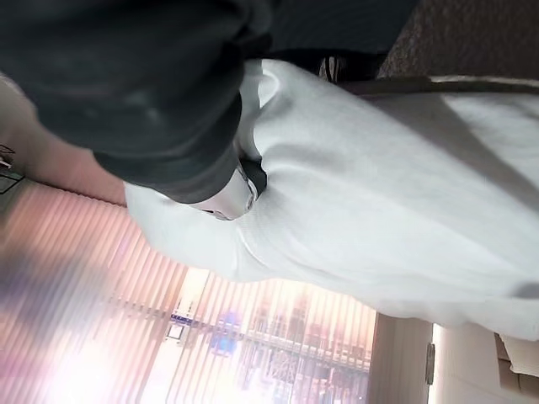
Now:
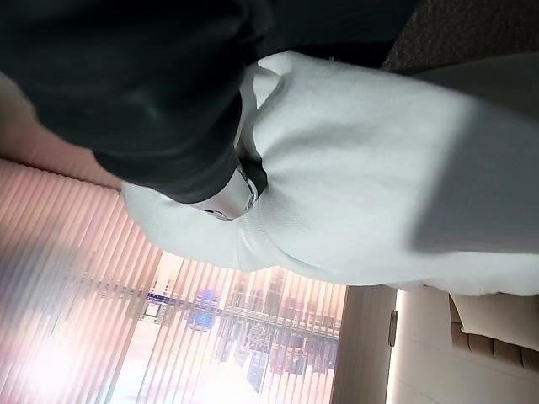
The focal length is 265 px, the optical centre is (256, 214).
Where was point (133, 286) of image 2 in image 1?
[157, 307]
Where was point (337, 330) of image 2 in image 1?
[367, 362]
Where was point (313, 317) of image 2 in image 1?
[340, 346]
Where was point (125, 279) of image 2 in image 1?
[150, 299]
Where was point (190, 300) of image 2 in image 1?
[212, 322]
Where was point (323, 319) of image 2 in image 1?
[352, 349]
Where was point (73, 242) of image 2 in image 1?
[104, 262]
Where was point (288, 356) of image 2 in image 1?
[314, 388]
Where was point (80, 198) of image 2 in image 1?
[111, 220]
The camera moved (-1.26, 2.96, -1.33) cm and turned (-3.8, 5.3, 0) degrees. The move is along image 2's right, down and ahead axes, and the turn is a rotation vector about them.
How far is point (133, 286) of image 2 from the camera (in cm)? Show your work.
In image 1: (157, 307)
Lens distortion: small
With the camera's turn undone = (157, 307) rotated by (3.8, -5.3, 0) degrees = (130, 291)
Parallax in y = 291 - 286 = 5 px, too small to triangulate
Depth: about 180.7 cm
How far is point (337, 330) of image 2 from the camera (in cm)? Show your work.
In image 1: (367, 362)
Lens distortion: small
With the camera's turn undone = (367, 362) rotated by (3.8, -5.3, 0) degrees = (336, 335)
Parallax in y = 335 - 330 = 5 px, too small to triangulate
Depth: about 192.2 cm
